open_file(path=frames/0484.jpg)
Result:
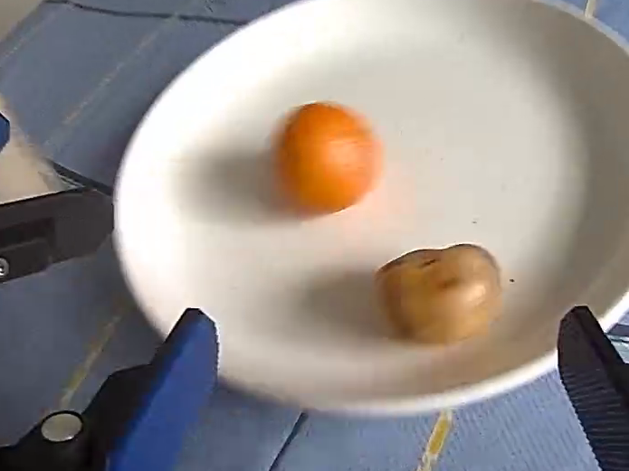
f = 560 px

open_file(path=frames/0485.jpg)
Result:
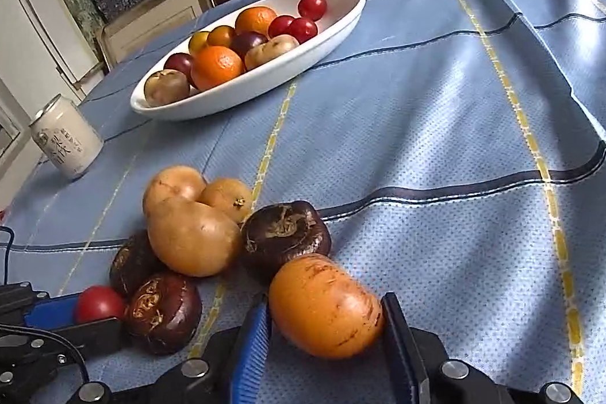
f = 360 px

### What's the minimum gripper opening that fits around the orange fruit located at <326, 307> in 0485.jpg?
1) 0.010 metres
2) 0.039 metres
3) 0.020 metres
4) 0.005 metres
2) 0.039 metres

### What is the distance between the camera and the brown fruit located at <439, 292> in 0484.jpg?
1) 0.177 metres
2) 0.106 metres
1) 0.177 metres

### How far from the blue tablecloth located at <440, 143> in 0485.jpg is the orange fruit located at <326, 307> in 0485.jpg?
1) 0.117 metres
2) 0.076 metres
1) 0.117 metres

